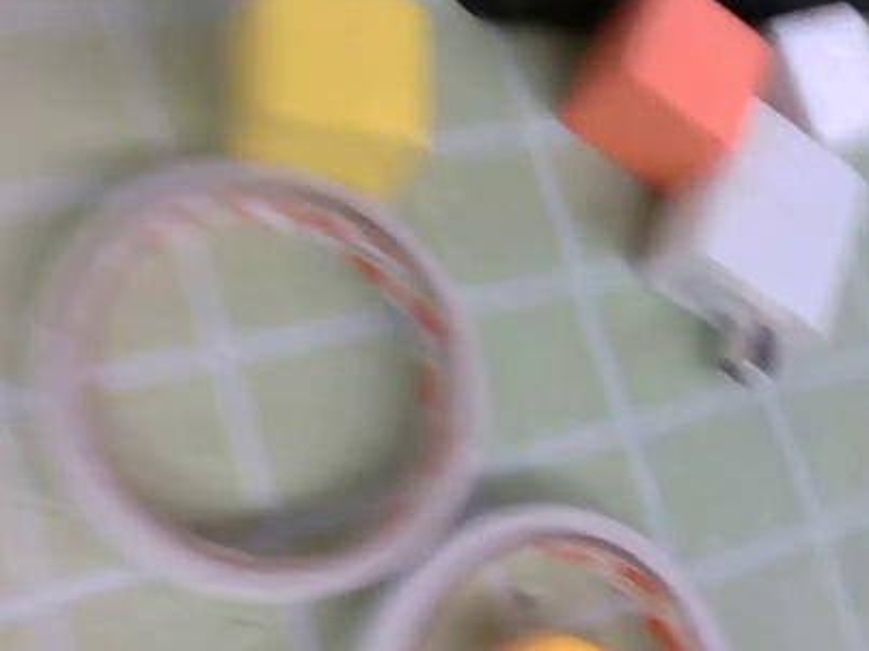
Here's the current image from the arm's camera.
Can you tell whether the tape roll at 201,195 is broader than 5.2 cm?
yes
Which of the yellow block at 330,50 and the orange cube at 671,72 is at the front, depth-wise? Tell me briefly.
the yellow block
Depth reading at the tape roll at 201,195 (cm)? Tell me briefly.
Depth: 28.4 cm.
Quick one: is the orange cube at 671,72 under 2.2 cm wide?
no
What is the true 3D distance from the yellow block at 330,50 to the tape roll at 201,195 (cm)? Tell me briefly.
Roughly 4.2 cm.
